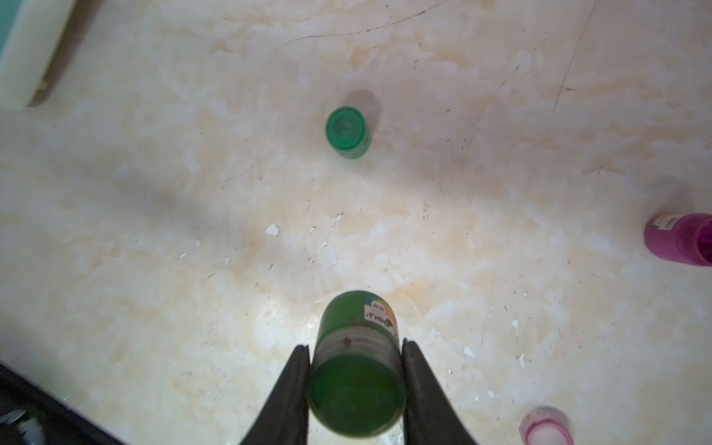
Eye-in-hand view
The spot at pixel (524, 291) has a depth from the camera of 22 cm.
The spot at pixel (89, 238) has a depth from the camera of 28 cm.
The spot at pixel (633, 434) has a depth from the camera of 21 cm.
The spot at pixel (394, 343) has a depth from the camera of 9 cm.
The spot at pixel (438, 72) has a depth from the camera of 22 cm.
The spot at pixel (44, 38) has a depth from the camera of 24 cm.
